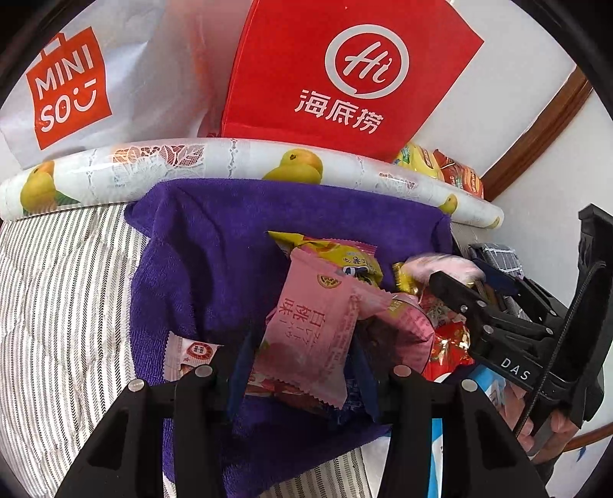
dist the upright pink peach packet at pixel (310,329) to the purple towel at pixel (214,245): 0.107 m
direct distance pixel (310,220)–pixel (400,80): 0.176 m
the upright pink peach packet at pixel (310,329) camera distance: 0.103 m
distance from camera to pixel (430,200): 0.273 m
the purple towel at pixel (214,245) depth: 0.171 m
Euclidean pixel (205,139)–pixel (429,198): 0.270 m
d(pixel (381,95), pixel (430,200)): 0.155 m
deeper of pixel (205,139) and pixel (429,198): pixel (429,198)
